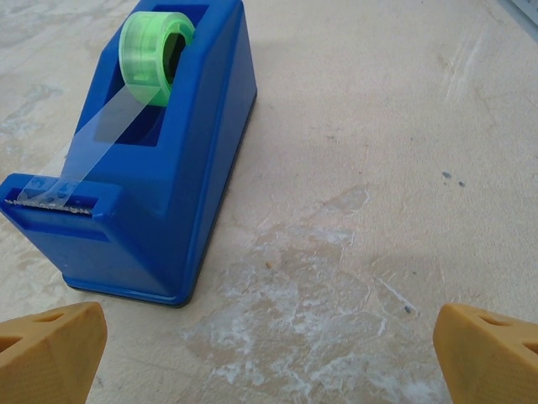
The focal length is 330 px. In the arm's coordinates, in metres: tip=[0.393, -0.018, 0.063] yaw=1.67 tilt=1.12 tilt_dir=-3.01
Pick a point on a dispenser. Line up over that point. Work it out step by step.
Dispenser: pixel (143, 161)
Spot straight below the gripper: (277, 358)
Offset right in the picture ≈ -0.050 m
Offset up in the picture ≈ 0.062 m
Picture right, in the arm's axes = (cos(yaw), sin(yaw)) = (cos(1.67), sin(1.67)) = (-0.099, 0.995)
Picture up, in the arm's axes = (-sin(yaw), cos(yaw)) = (-0.995, -0.099)
Move = offset right × picture right + offset up × picture up = -0.050 × (-0.099, 0.995) + 0.062 × (-0.995, -0.099) = (-0.057, -0.056) m
New position = tip + move = (0.393, -0.018) + (-0.057, -0.056) = (0.336, -0.074) m
Length of the move = √((-0.057)² + (-0.056)²) = 0.080 m
Lined up already (within 0.02 m)? 0.080 ≥ 0.02, so no
